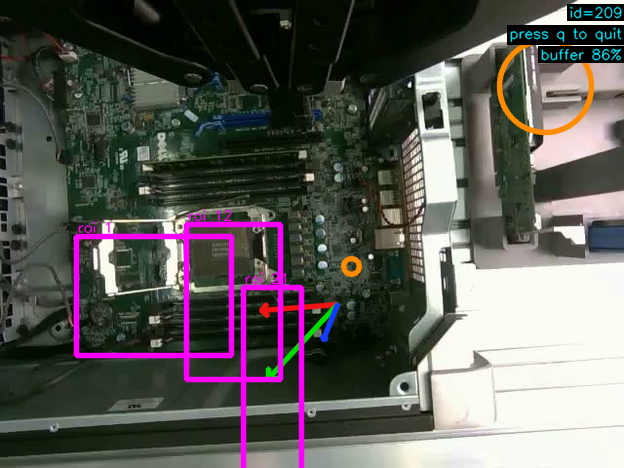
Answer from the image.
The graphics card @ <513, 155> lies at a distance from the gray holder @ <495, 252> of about 3.8 in.
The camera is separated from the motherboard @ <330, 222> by 13.8 in.
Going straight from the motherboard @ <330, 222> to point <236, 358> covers 5.7 in.
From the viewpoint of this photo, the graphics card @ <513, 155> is 12.2 in away.
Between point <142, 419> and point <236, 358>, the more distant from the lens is point <236, 358>.
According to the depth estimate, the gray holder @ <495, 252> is 14.2 in from the camera.
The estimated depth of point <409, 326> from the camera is 9.7 in.
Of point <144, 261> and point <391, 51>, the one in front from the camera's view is point <391, 51>.
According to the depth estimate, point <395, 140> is 12.4 in from the camera.
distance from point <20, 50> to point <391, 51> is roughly 16.4 in
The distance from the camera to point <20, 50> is 14.1 in.
